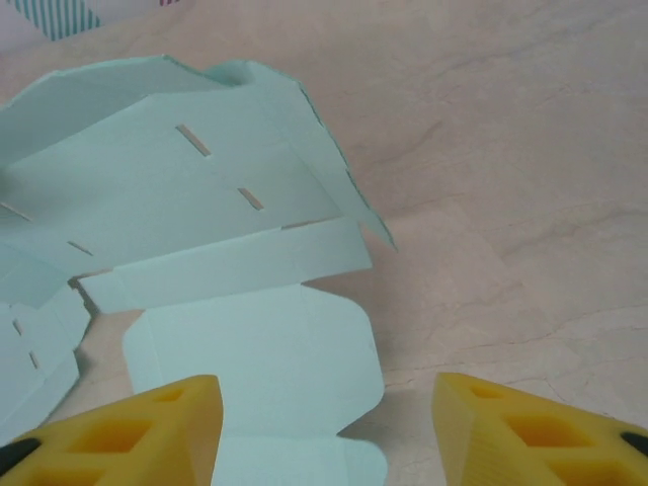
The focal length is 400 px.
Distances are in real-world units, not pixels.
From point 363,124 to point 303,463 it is 279 millimetres.
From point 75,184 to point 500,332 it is 284 millimetres.
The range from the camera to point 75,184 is 214 millimetres.
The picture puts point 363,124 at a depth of 362 millimetres.
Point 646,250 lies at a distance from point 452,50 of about 227 millimetres.
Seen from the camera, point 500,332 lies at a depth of 279 millimetres.
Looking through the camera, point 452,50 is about 360 millimetres away.
